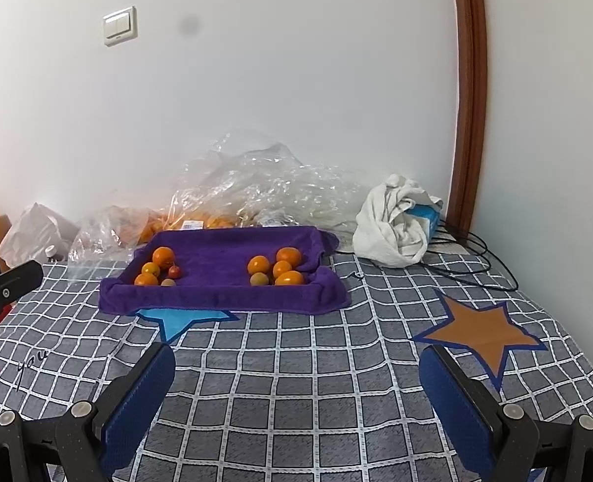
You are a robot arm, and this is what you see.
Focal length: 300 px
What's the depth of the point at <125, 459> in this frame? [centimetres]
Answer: 5.9 cm
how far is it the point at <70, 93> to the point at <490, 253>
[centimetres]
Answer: 110.0 cm
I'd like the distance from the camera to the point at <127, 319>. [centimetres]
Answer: 40.2 cm
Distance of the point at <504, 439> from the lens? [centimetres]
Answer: 5.1 cm
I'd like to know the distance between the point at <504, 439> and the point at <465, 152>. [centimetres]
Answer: 73.5 cm
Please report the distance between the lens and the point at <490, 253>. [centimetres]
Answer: 58.3 cm
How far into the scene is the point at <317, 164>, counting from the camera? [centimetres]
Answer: 69.2 cm
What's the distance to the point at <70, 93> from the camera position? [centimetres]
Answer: 56.3 cm
